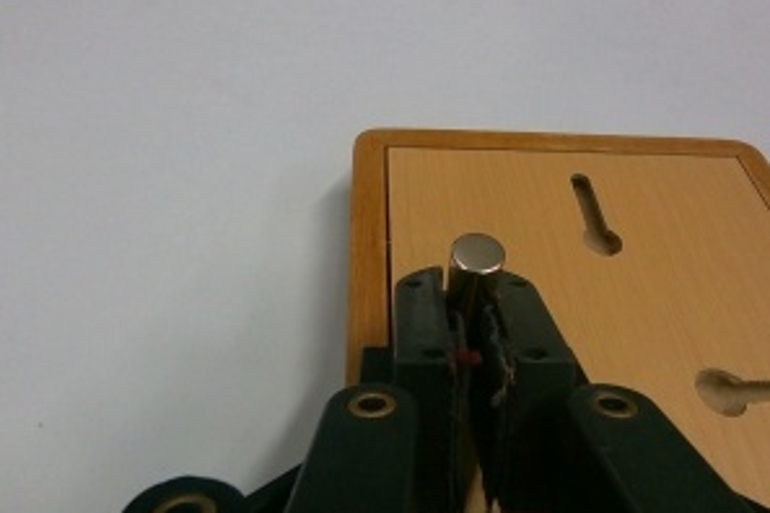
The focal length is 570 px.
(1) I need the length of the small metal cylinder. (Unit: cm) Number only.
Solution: 1.5
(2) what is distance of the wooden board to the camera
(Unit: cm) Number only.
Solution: 11.8
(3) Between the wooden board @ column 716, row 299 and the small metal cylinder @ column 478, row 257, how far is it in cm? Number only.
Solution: 6.0
